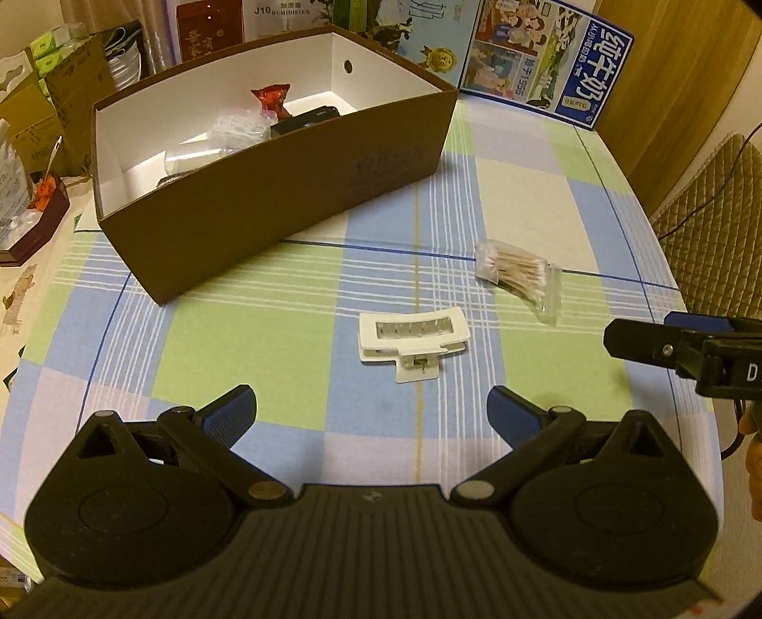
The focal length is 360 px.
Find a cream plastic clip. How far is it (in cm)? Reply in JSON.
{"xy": [411, 340], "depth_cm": 26.5}
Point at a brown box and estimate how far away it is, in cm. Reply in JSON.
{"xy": [181, 233], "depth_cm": 24.3}
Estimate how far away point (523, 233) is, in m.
0.370
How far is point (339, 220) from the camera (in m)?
0.354
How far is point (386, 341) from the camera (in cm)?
26.3
